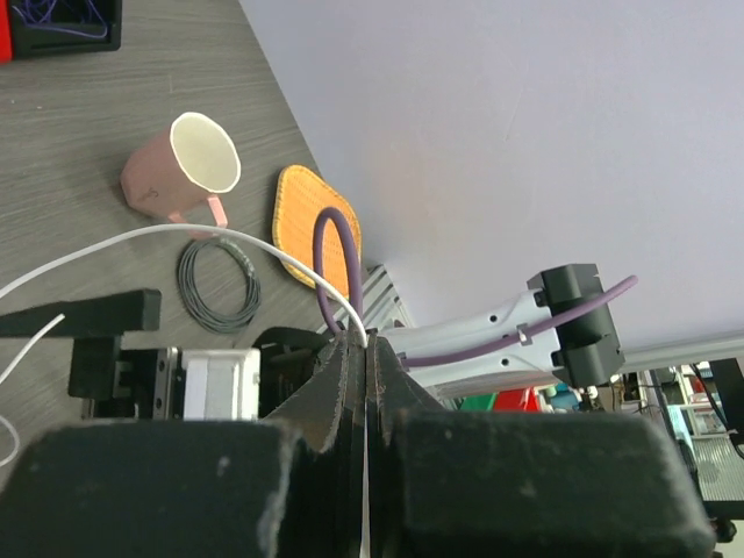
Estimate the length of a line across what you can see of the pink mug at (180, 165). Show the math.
True size ≈ 10.1 cm
Edges: (134, 153), (236, 181)
Apparent size = √((236 − 134)² + (181 − 153)²) = 106 px
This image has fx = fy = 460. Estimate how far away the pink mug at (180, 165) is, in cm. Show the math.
Depth = focal length × true size ÷ apparent size = 460 × 10.1 ÷ 106 = 43.8 cm
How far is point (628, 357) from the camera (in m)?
0.79
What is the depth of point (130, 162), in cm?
45.8
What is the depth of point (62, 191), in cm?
43.1
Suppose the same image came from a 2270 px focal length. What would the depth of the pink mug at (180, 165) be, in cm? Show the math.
Depth = focal length × true size ÷ apparent size = 2270 × 10.1 ÷ 106 = 216.3 cm
